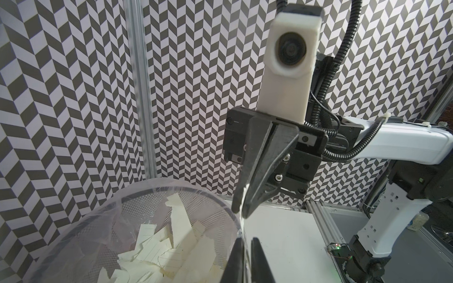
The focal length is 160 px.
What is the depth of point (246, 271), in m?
0.092
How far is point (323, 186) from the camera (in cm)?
70.1
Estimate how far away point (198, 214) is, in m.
0.314
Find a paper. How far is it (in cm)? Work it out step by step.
Position in the image: (197, 265)
Edges: (187, 257), (209, 271)
Size in the image = √((209 − 187)² + (271 − 257)²) = 26 px
Real size ≈ 4.7 cm
Distance = focal length × real size ÷ size in the image = 160 × 4.7 ÷ 26 = 28.9 cm
